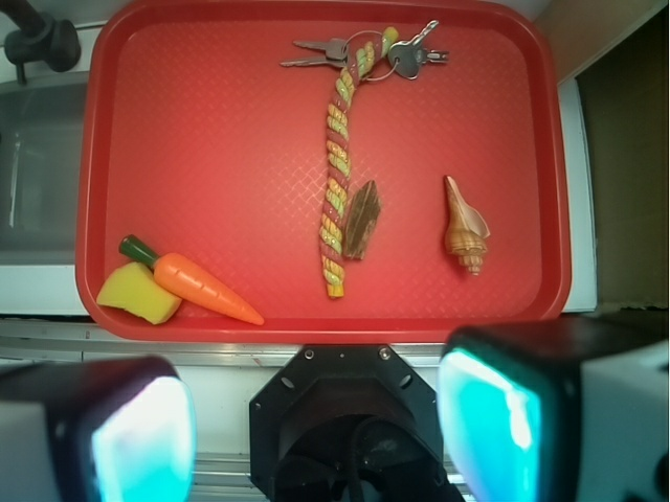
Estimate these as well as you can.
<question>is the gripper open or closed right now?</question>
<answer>it's open</answer>
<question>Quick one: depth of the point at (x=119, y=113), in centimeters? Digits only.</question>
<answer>29.4</answer>
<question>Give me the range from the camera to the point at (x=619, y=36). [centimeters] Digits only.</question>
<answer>22.9</answer>
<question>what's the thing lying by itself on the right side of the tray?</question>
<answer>it's a spiral seashell.</answer>
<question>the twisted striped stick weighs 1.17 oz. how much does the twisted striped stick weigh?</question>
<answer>the twisted striped stick weighs 1.17 oz.</answer>
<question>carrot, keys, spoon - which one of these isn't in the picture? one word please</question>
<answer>spoon</answer>
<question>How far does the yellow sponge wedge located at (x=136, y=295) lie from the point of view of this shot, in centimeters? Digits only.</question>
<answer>26.1</answer>
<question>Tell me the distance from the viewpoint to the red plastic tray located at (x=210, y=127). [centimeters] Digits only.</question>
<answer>29.6</answer>
